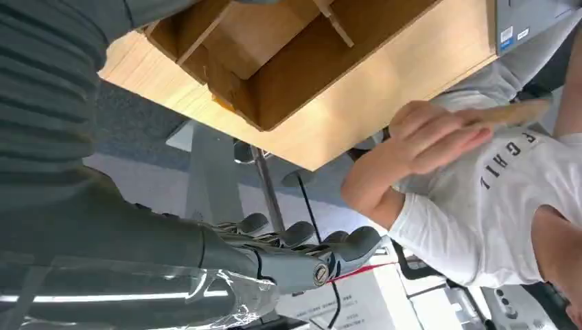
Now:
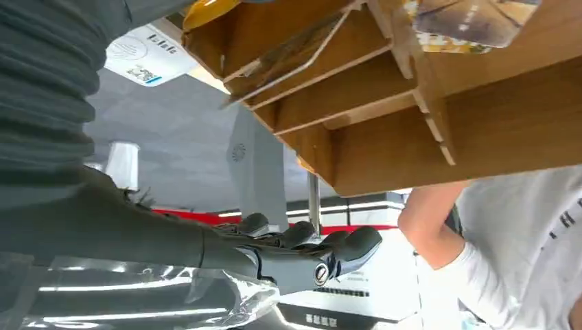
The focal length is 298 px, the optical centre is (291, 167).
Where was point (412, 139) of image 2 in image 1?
[315, 49]
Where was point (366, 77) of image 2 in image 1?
out of view
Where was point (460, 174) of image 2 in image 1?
[361, 52]
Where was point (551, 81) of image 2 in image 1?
out of view
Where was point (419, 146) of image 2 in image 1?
[322, 51]
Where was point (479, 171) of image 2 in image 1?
[375, 41]
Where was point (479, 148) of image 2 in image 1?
[369, 25]
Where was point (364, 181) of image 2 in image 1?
[284, 104]
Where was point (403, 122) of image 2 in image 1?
[304, 41]
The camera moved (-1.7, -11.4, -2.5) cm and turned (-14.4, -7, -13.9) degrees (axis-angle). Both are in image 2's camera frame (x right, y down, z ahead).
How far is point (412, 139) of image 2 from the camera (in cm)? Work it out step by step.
Match in image 1: (315, 49)
Lens distortion: small
Without the rotation = (315, 49) rotated by (14.4, 7, 13.9) degrees = (401, -37)
Parallax in y = -37 - 139 = -176 px
Pixels from centre = -37 - 167 = -204 px
Depth = (focal length · move down - pixels from centre · move ahead) / parallax = (298 · (-11.4) - (-204) · (-2.5)) / (-176) = (-3397.2 - 510) / (-176) = -3907.2 / (-176) = 22.2 cm
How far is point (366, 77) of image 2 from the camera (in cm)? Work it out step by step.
Match in image 1: out of view, so can't triangulate
Depth ≈ 16.9 cm
